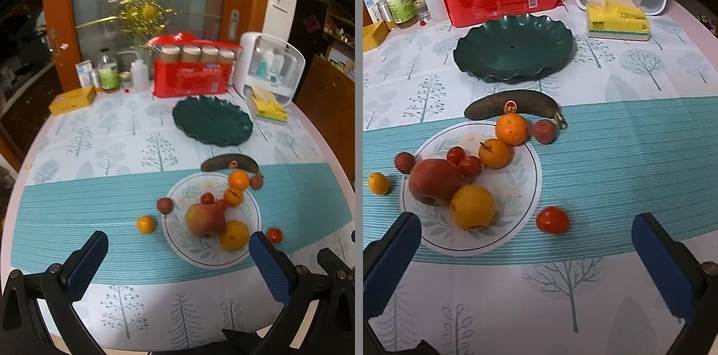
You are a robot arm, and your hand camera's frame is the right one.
A gripper closing on the red tomato at pixel (552,219) needs an opening of about 0.038 m.
The span of the smaller orange mandarin at pixel (495,153) from edge to edge is 0.045 m.
Looking through the camera, the small orange kumquat at pixel (378,183) is about 0.308 m away.
